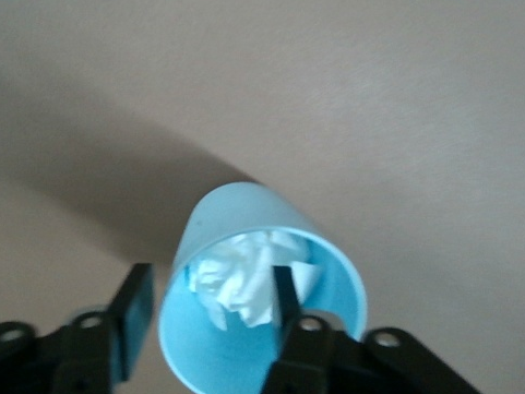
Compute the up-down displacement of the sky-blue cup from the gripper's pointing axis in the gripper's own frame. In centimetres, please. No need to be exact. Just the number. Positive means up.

-3

